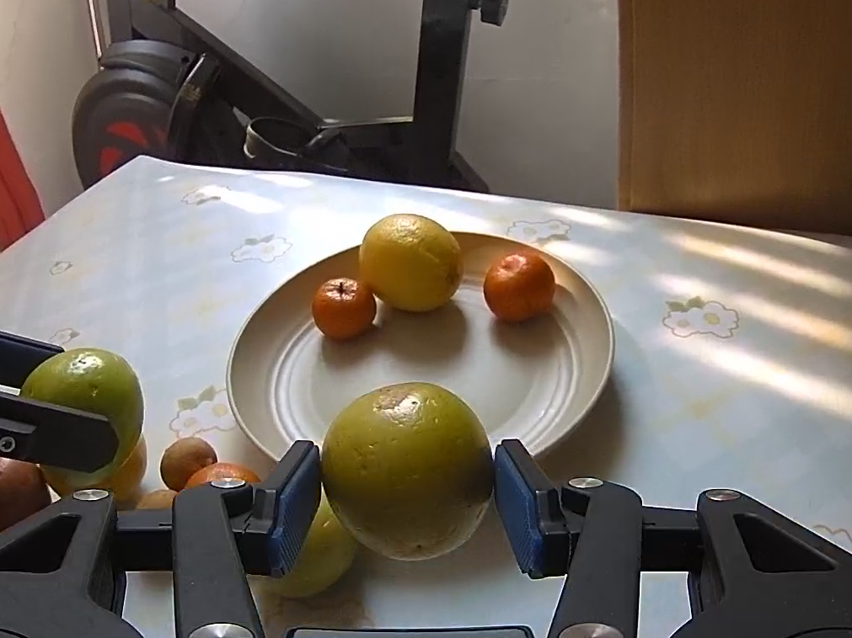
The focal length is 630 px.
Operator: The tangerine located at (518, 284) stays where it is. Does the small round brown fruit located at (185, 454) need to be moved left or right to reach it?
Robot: Right.
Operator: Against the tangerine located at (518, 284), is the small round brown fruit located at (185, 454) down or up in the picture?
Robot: Down.
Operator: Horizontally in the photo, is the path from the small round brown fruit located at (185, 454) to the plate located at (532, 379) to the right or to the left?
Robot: Right.
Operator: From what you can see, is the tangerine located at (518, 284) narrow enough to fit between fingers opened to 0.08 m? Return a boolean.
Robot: True
